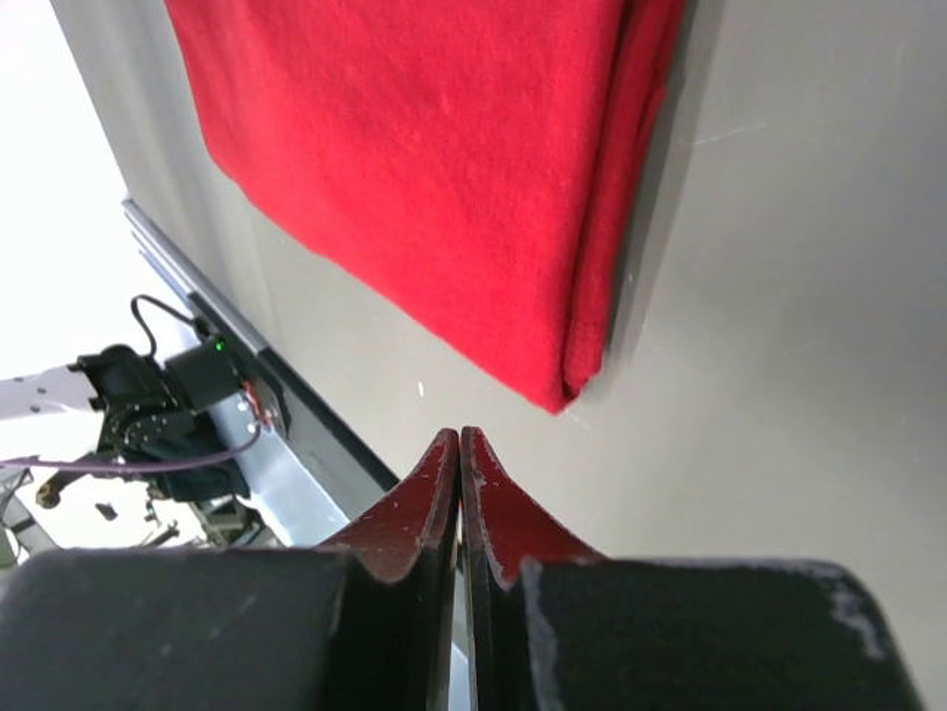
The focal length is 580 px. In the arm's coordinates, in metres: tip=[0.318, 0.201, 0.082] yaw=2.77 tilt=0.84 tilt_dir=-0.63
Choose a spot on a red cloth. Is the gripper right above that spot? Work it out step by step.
Red cloth: at (446, 147)
Where the gripper would land: (594, 348)
Error right in the picture ≈ -0.054 m
Error up in the picture ≈ 0.051 m
Picture right, in the arm's axes = (cos(yaw), sin(yaw)) = (cos(2.77), sin(2.77)) = (-0.932, 0.363)
Picture up, in the arm's axes = (-sin(yaw), cos(yaw)) = (-0.363, -0.932)
Move = error right * picture right + error up * picture up = -0.054 * (-0.932, 0.363) + 0.051 * (-0.363, -0.932) = (0.032, -0.067) m
New position = tip + move = (0.318, 0.201) + (0.032, -0.067) = (0.350, 0.134) m
Distance to move = sqrt(0.032^2 + (-0.067)^2) = 0.074 m
Lined up (within 0.02 m)? 0.074 >= 0.02, so no
